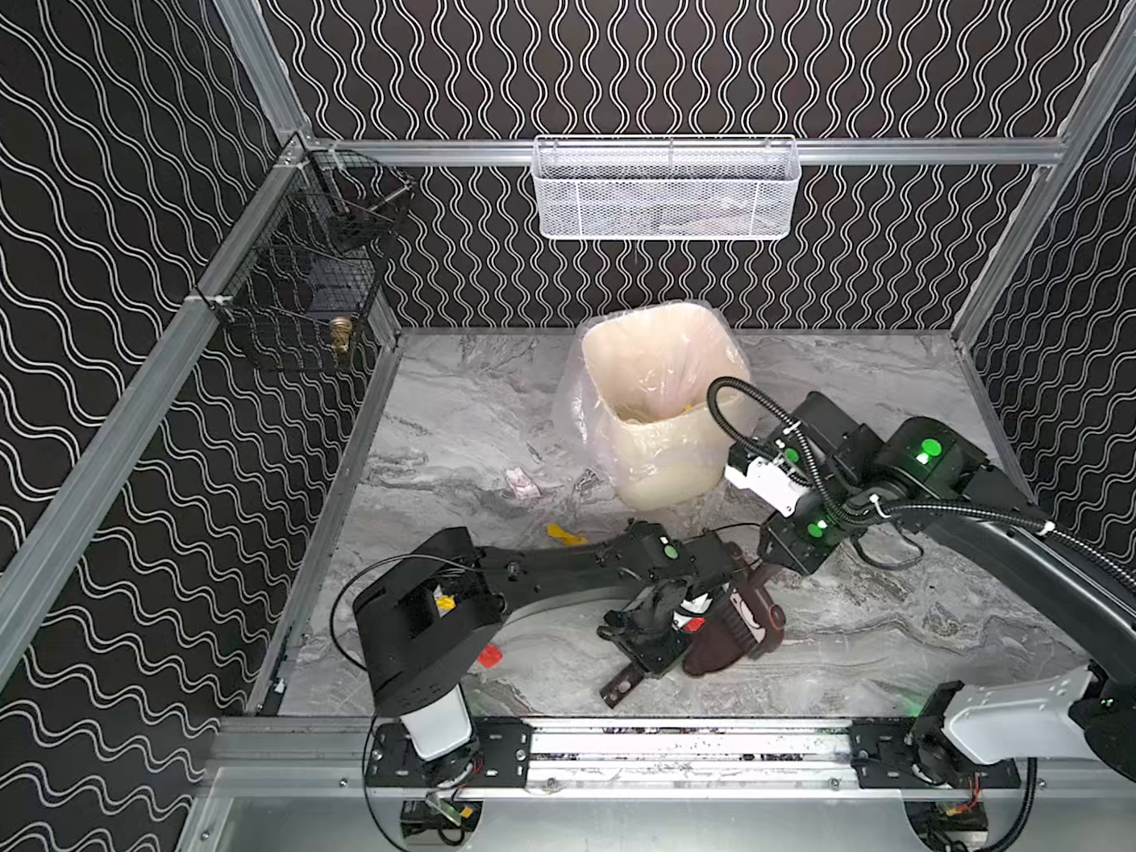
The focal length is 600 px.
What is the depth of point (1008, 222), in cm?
107.0
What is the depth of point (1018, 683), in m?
0.82
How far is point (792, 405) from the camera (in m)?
1.13
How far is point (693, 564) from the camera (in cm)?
67.2
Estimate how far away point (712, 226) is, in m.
0.91
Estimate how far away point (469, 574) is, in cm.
48.8
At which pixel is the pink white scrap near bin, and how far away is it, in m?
(522, 485), 0.997 m
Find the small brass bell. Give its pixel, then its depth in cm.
(341, 326), 83.1 cm
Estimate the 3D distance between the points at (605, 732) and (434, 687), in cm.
40.4
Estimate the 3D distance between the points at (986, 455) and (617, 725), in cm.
58.3
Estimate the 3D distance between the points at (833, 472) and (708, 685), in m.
0.45
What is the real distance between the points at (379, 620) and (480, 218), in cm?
78.3
